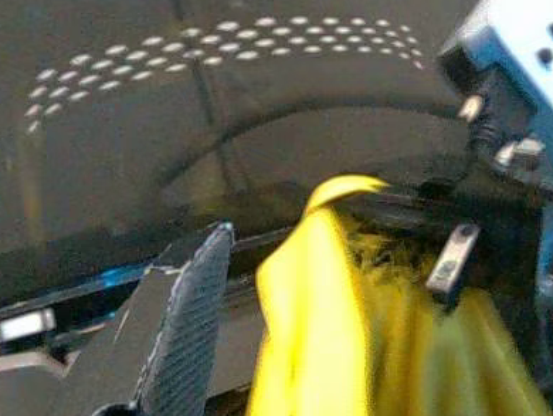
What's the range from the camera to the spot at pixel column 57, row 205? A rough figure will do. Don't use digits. thirty-six centimetres
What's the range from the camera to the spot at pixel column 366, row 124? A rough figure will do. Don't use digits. forty-three centimetres
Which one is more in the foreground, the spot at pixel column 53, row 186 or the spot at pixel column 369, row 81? the spot at pixel column 53, row 186
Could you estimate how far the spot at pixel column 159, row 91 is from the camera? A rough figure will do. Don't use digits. thirty-six centimetres
